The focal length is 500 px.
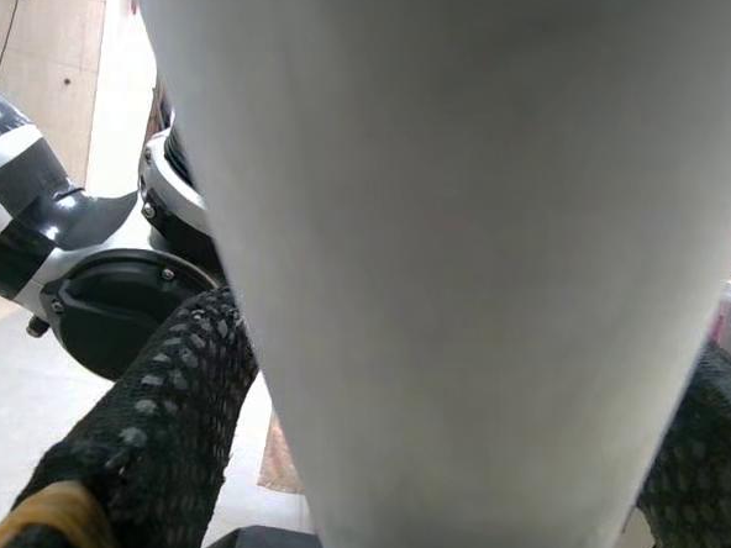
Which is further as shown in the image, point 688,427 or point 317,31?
point 688,427

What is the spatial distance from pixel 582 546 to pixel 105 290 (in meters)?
0.190

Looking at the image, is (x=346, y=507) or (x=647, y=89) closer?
(x=647, y=89)

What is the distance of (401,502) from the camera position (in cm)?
6.2

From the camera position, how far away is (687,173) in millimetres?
44

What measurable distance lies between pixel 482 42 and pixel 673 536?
0.065m

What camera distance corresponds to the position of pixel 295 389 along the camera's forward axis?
6.1cm

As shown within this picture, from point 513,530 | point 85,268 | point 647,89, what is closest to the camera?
point 647,89

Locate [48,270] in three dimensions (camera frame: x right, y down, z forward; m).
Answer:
(-0.133, -0.001, 0.209)

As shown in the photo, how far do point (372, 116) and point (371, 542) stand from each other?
0.055 meters

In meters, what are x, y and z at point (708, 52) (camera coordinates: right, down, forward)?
(0.027, -0.018, 0.039)

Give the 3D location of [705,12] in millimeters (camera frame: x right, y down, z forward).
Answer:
(26, -20, 37)

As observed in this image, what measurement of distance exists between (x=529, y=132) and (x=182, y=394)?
0.051 meters

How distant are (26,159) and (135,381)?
19.7 cm

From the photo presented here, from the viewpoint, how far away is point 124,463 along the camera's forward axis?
0.055m

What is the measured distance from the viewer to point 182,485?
0.060m

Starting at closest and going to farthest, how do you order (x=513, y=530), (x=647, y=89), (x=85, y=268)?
(x=647, y=89)
(x=513, y=530)
(x=85, y=268)

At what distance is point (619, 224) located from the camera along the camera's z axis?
1.82 inches

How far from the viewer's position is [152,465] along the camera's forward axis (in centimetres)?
5.6

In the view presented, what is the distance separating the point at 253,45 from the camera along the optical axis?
0.047 m

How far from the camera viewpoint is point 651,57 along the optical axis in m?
0.039

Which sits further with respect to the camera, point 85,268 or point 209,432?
point 85,268
